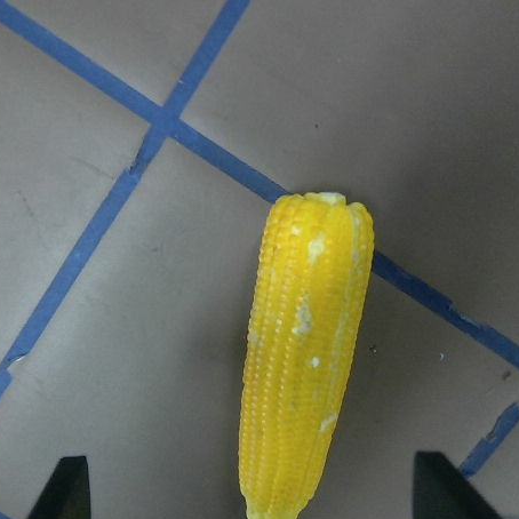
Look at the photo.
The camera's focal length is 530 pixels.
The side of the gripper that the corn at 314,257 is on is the right.
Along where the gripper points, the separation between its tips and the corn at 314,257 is 76 mm.
